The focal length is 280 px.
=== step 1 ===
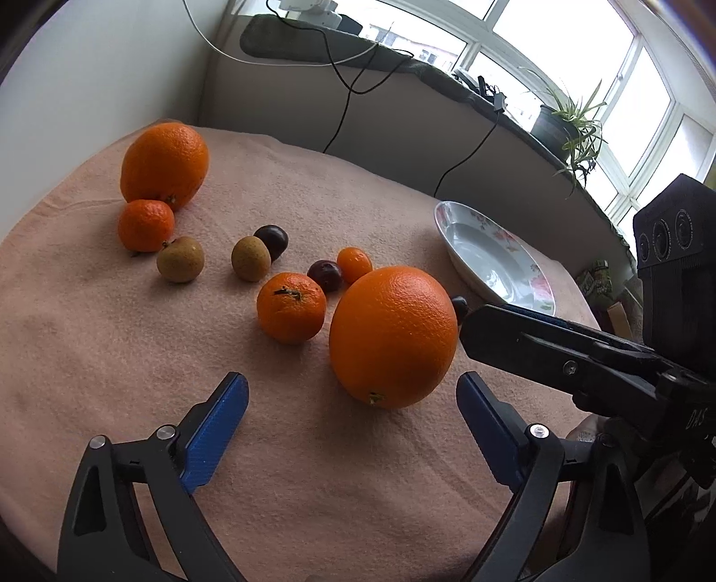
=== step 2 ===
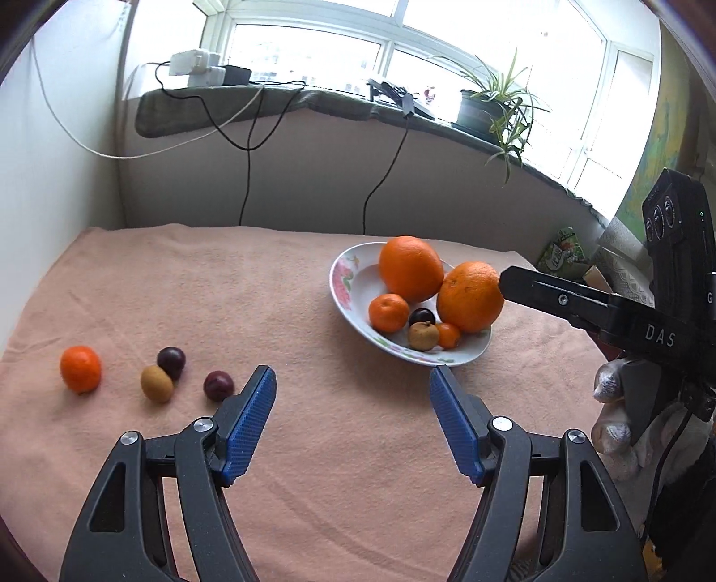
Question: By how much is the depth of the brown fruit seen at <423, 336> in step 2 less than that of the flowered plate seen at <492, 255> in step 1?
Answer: 0.082 m

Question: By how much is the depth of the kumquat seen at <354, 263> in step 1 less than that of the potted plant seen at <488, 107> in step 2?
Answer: 0.258 m

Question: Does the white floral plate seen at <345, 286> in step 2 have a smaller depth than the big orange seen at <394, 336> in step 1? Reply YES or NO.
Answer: NO

